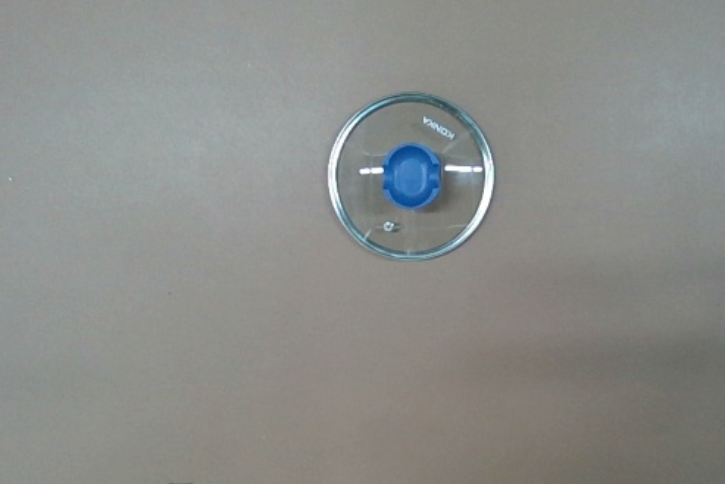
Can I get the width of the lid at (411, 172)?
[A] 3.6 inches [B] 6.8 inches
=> B
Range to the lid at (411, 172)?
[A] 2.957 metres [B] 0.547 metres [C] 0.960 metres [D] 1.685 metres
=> B
